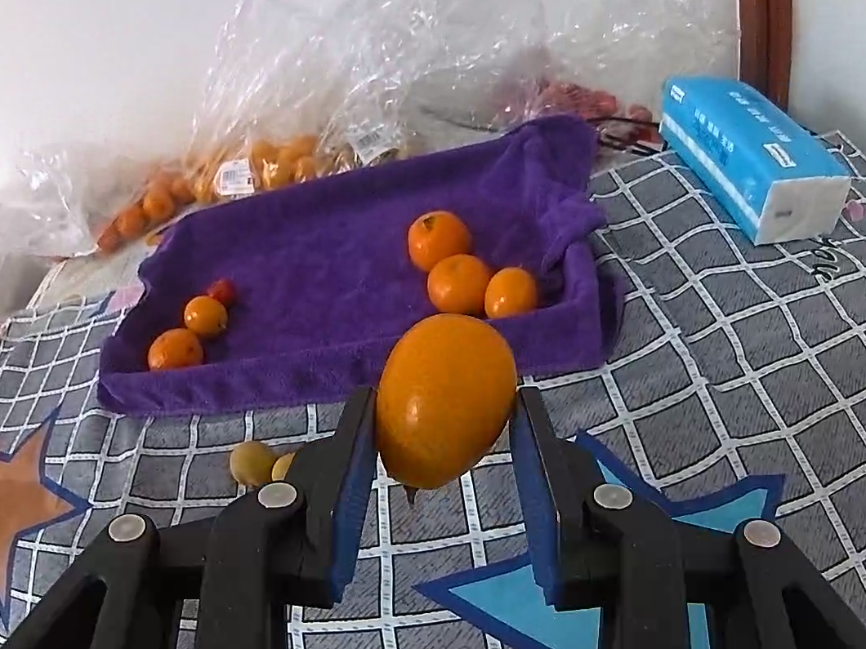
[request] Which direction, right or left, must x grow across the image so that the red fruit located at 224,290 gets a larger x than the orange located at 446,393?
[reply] left
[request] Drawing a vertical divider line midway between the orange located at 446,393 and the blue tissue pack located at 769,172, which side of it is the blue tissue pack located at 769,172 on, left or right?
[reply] right
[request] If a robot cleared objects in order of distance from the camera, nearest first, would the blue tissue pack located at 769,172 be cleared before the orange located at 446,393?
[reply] no
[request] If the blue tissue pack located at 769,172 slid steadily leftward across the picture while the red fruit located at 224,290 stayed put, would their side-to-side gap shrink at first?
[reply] yes
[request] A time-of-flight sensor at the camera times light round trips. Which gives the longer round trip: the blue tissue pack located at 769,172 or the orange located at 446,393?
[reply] the blue tissue pack
